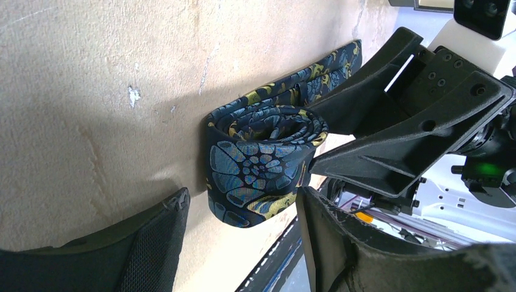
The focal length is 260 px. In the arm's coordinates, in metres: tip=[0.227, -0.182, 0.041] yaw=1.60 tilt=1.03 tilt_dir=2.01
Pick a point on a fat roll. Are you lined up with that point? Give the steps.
Fat roll: at (261, 176)
Going straight down, the gripper lands at: (248, 192)
Offset right in the picture ≈ 0.001 m
Offset up in the picture ≈ 0.013 m
Picture right, in the arm's axes = (cos(yaw), sin(yaw)) = (cos(1.60), sin(1.60)) = (-0.029, 1.000)
Picture up, in the arm's axes = (-sin(yaw), cos(yaw)) = (-1.000, -0.029)
Move = offset right × picture right + offset up × picture up = 0.001 × (-0.029, 1.000) + 0.013 × (-1.000, -0.029) = (-0.013, 0.001) m
Target = tip + move = (0.227, -0.182) + (-0.013, 0.001) = (0.214, -0.181) m
Length of the move = √((-0.013)² + 0.001²) = 0.013 m
Lined up (within 0.02 m)? 0.013 < 0.02, so yes
